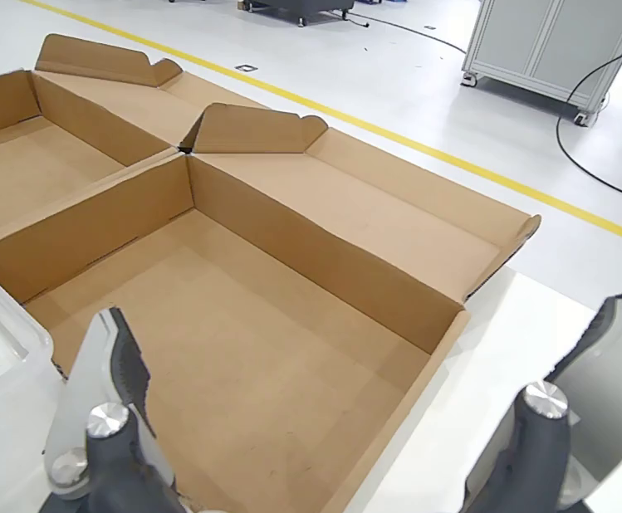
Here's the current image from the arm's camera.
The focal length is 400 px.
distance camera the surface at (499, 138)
215.2 cm
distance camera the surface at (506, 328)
37.3 cm
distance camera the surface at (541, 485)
6.4 cm
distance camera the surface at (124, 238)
41.5 cm
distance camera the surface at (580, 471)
7.5 cm
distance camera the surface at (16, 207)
45.8 cm
